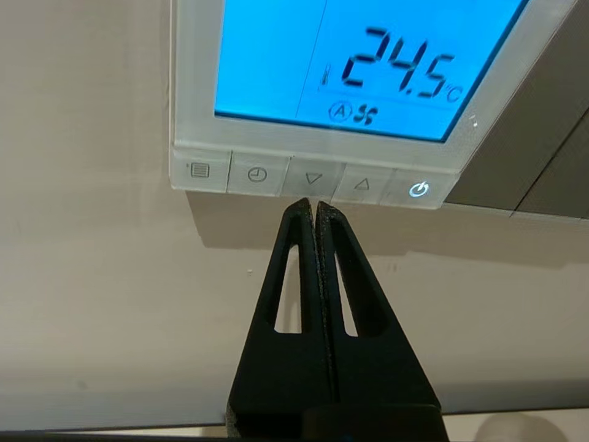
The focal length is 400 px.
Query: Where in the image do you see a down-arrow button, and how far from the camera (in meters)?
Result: [313, 179], 0.120 m
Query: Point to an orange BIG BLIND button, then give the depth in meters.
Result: I can't spot any orange BIG BLIND button.
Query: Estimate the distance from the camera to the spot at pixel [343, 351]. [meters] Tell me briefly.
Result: It's about 0.078 m away.
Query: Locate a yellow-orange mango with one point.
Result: There isn't a yellow-orange mango in this view.
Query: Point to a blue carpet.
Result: I can't answer that: there isn't a blue carpet in the photo.
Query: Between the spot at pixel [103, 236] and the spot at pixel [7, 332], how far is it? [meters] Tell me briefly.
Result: Straight line: 0.090 m.
